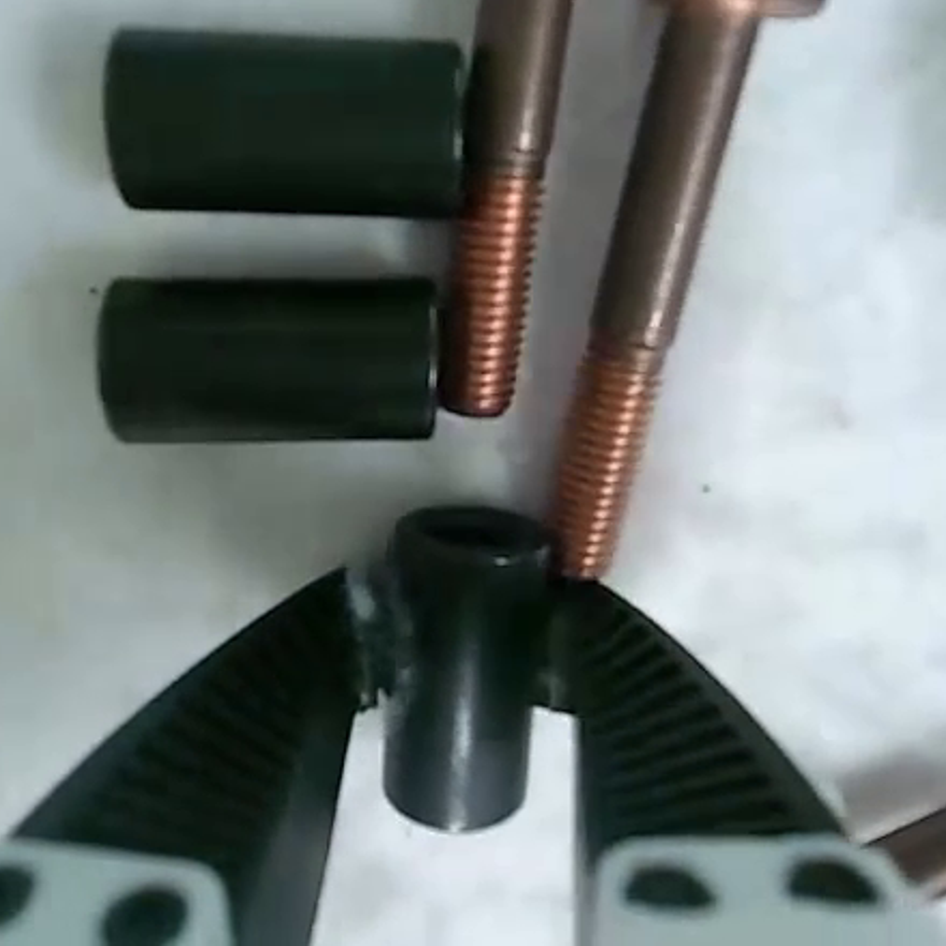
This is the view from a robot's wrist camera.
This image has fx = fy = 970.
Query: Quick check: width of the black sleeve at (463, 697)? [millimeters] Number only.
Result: 21
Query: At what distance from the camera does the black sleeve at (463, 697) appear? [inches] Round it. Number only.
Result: 4
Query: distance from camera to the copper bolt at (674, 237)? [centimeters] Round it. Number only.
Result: 10
